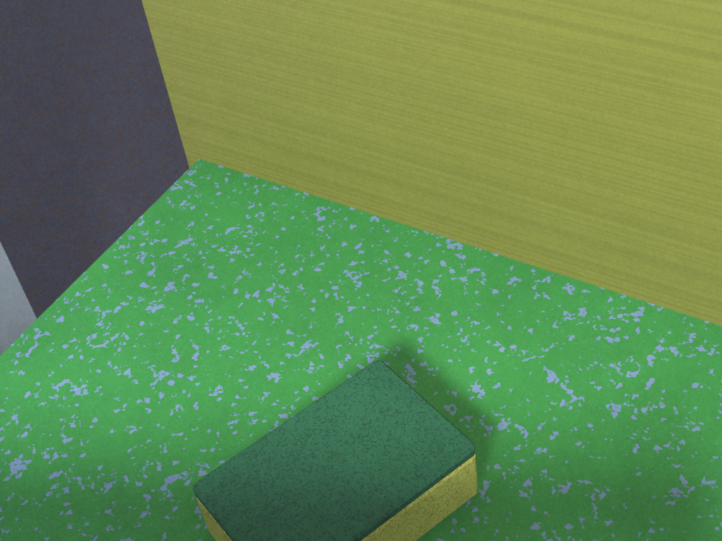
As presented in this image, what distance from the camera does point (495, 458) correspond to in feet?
1.780

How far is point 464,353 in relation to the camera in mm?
593

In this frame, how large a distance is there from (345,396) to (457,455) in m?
0.066

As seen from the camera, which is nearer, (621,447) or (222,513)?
(222,513)

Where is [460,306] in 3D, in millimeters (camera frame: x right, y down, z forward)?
(57, 20, 619)

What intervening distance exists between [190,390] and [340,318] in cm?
9.5

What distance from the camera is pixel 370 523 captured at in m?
0.479

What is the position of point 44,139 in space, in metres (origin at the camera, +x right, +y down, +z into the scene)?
(-0.573, -0.238, 1.952)

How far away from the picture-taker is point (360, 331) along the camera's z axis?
613 millimetres

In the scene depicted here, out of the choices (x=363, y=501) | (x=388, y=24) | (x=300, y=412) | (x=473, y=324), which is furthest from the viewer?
(x=473, y=324)

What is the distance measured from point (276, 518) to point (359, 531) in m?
0.039

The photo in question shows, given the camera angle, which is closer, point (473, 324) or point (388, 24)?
point (388, 24)

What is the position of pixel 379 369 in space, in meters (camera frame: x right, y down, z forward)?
(0.009, 0.050, 0.541)

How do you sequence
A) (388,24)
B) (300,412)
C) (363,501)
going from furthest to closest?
(388,24) → (300,412) → (363,501)

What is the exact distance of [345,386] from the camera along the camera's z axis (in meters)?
0.535

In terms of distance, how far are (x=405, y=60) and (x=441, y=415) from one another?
0.635 ft

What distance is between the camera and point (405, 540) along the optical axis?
0.506m

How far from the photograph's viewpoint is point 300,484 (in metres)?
0.497

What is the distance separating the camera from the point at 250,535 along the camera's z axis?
0.481 m

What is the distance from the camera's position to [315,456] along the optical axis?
50.8cm

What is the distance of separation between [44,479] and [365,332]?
0.624 feet

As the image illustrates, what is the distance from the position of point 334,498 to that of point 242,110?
0.287 meters
